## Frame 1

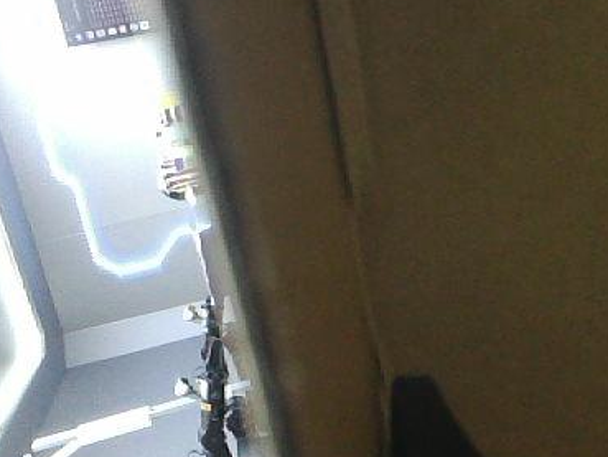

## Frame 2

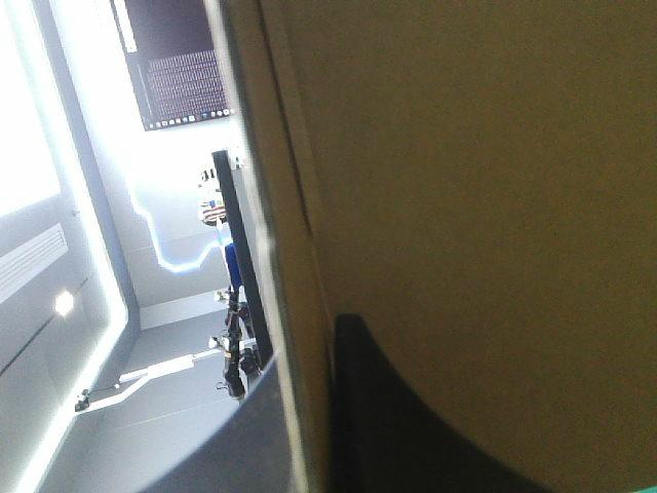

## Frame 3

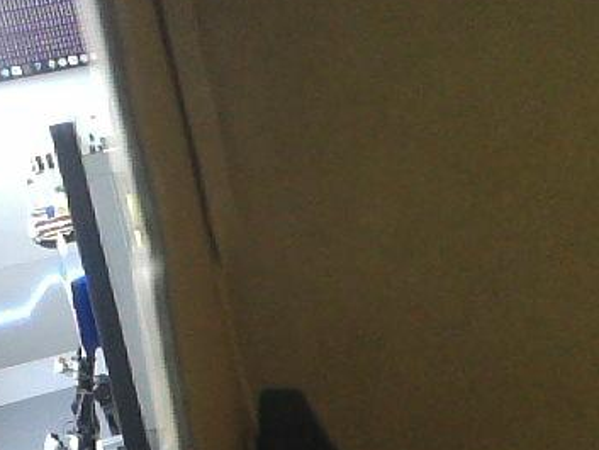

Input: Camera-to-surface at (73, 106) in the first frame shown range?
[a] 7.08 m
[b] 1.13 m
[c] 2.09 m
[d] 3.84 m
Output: [d]
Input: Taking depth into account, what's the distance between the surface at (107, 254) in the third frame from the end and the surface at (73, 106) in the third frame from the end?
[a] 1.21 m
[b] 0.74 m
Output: [b]
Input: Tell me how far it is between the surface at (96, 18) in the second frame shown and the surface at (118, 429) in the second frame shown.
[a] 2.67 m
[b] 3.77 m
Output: [a]
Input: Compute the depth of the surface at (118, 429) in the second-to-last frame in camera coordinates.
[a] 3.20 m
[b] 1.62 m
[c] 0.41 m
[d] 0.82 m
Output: [a]
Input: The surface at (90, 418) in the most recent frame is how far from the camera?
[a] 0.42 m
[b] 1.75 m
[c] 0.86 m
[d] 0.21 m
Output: [b]
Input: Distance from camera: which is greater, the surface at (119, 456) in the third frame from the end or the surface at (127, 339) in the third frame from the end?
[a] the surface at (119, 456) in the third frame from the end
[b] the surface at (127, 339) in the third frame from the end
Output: [b]
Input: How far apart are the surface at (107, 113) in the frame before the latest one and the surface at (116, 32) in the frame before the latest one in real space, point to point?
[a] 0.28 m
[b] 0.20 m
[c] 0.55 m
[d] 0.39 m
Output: [c]
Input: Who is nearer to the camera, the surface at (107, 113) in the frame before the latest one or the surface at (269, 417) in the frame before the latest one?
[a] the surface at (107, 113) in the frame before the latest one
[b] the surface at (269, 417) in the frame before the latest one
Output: [b]
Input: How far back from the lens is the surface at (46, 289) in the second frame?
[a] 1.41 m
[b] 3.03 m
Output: [b]
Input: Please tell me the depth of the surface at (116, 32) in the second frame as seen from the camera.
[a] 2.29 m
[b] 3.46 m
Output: [b]
